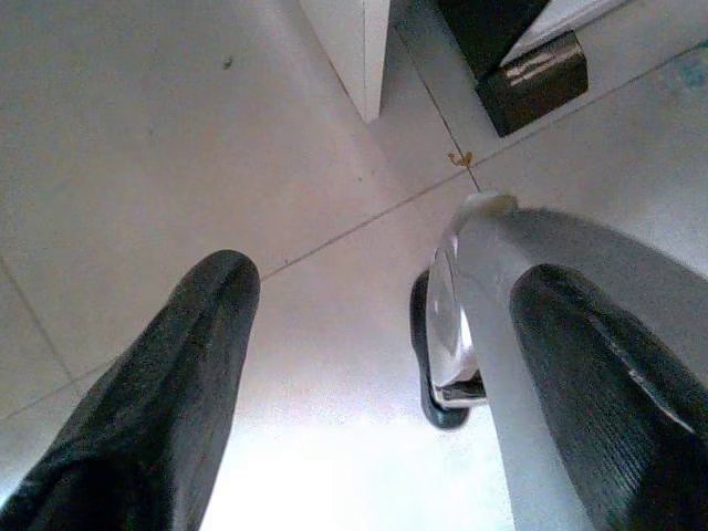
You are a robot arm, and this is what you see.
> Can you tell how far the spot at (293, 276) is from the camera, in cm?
Around 56.2 cm.
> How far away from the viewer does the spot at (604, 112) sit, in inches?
Around 21.6 in.
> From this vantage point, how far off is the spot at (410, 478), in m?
Around 0.569 m.
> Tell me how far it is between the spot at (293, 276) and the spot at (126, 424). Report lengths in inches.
Around 20.0 in.
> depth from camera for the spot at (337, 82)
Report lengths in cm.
Around 55.4 cm.
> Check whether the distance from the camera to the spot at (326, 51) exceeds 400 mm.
Yes.
